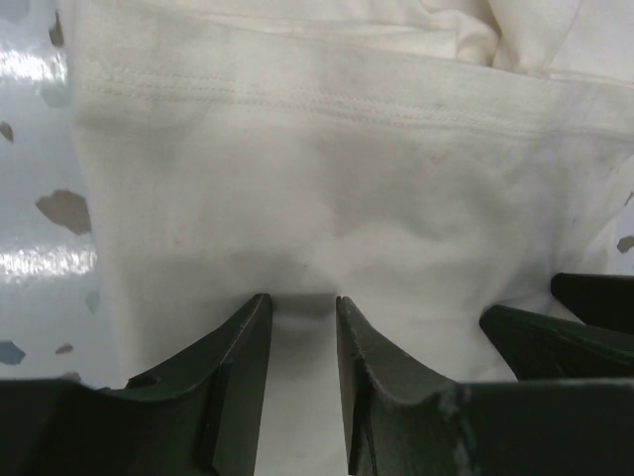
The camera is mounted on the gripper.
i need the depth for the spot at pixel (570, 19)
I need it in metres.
Approximately 0.159 m.
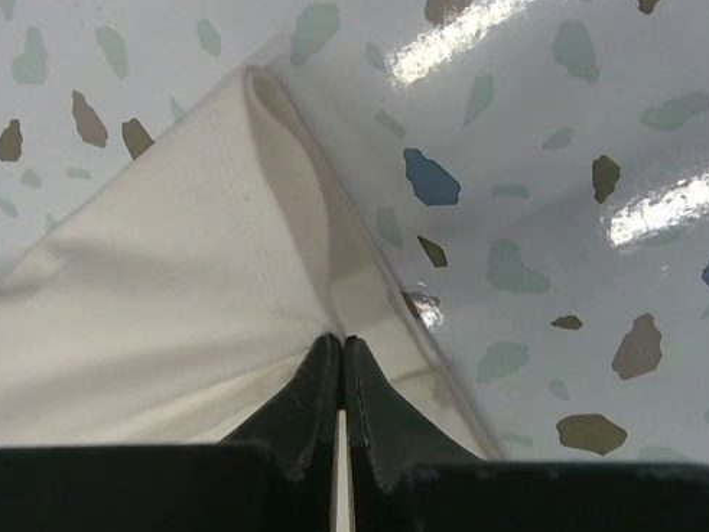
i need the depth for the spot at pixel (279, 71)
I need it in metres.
Approximately 0.177 m.
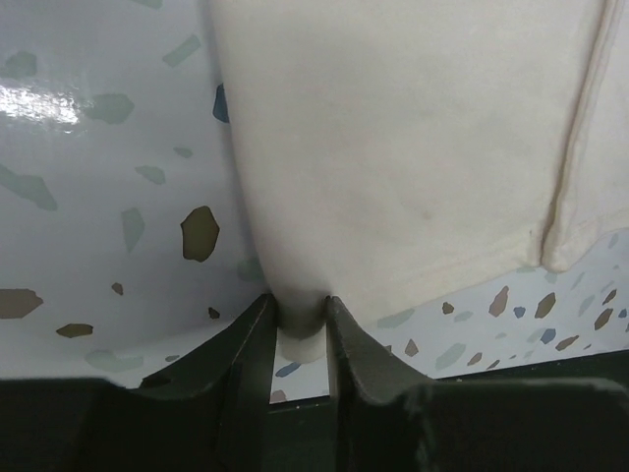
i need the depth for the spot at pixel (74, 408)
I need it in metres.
Approximately 0.032 m.
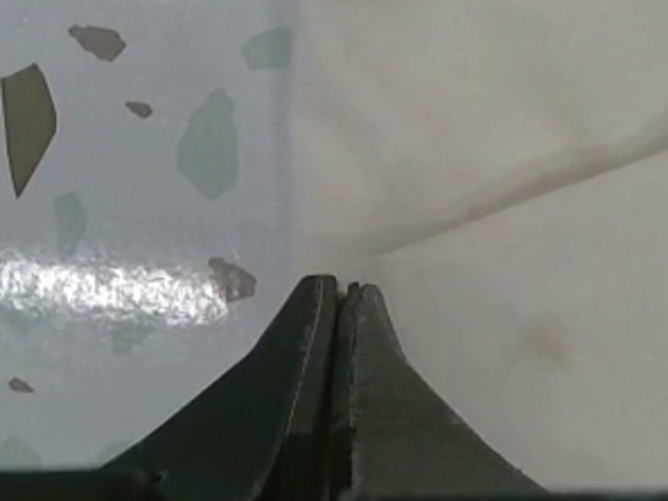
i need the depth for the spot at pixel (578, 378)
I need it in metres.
Approximately 0.190 m.
